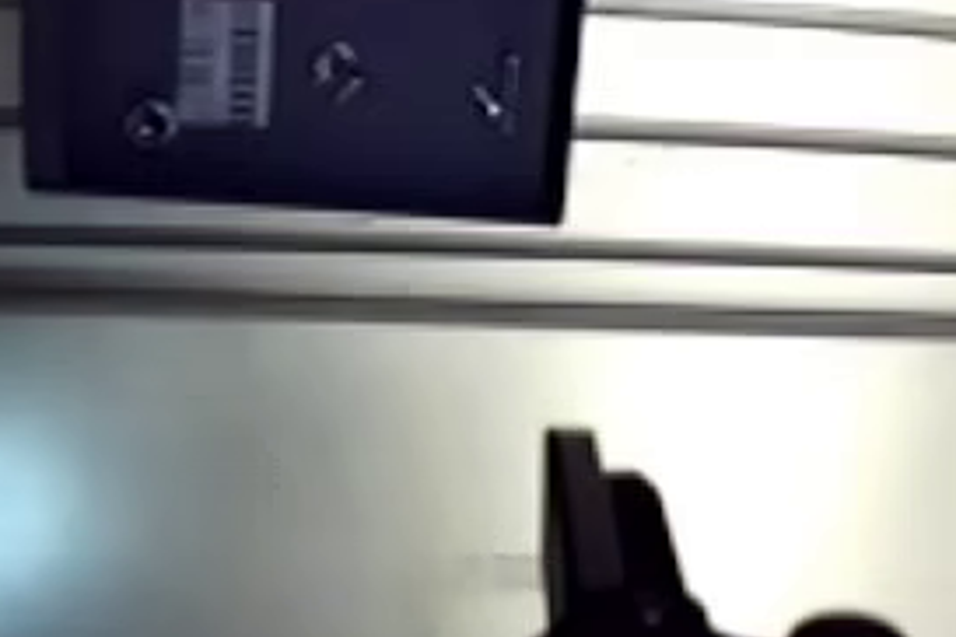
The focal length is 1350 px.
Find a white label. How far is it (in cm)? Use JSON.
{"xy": [225, 19], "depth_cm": 50.3}
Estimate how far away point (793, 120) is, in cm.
52.3
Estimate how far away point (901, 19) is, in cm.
51.1
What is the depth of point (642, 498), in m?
0.152
